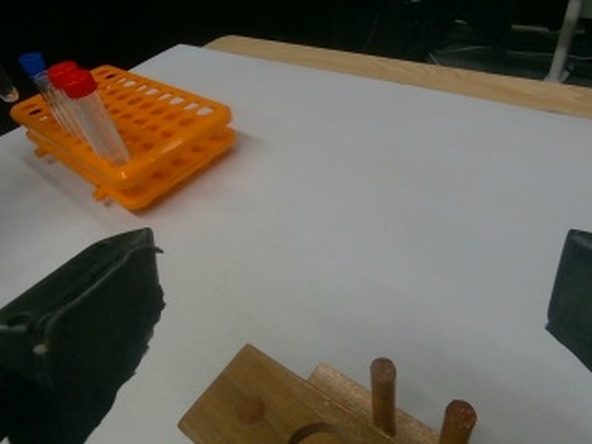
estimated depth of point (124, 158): 32.3 cm.
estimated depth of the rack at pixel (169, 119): 37.9 cm.
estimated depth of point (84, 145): 35.6 cm.
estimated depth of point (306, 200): 32.8 cm.
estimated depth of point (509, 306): 23.0 cm.
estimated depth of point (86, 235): 34.3 cm.
